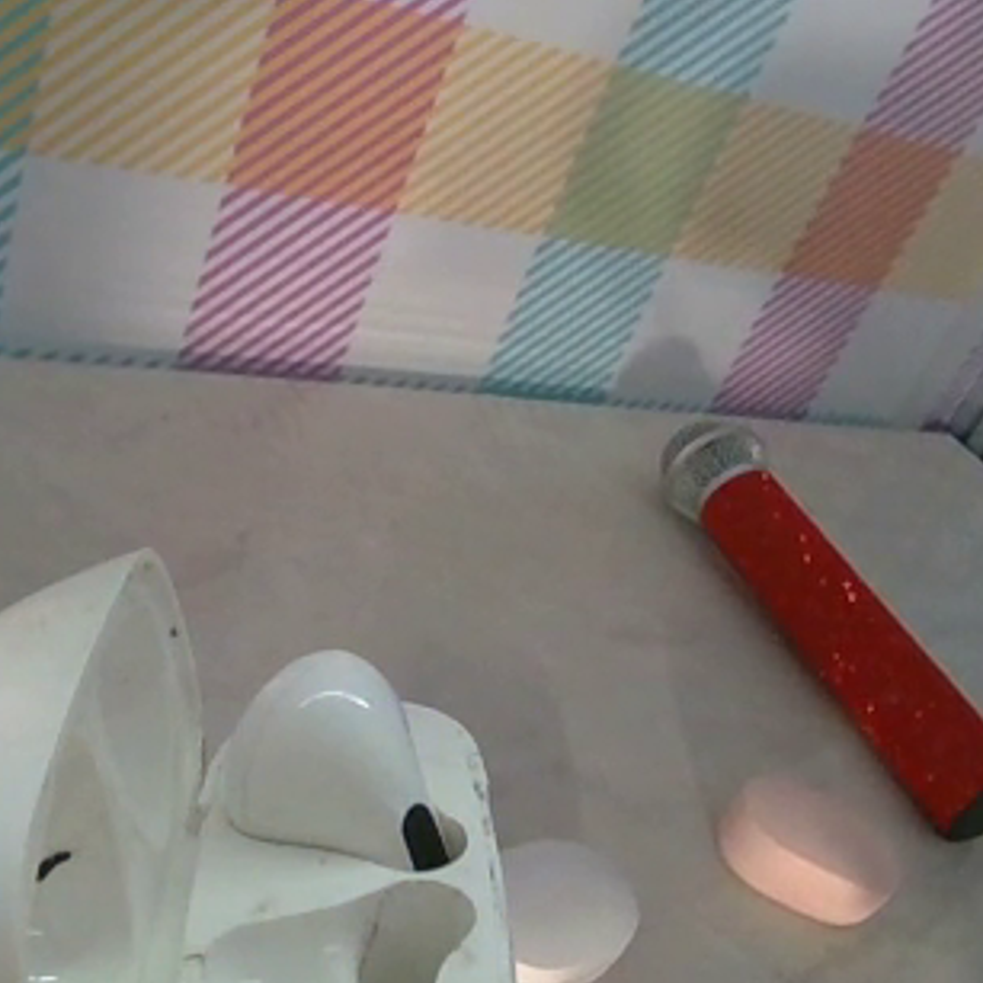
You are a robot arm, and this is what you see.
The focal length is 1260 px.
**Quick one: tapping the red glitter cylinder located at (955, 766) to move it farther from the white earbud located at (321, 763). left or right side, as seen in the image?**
left

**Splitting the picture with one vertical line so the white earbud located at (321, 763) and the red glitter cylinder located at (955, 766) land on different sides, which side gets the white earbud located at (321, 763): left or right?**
left

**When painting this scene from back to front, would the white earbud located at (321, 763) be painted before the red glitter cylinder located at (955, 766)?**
no

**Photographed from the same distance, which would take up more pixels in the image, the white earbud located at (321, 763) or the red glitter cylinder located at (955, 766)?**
the red glitter cylinder

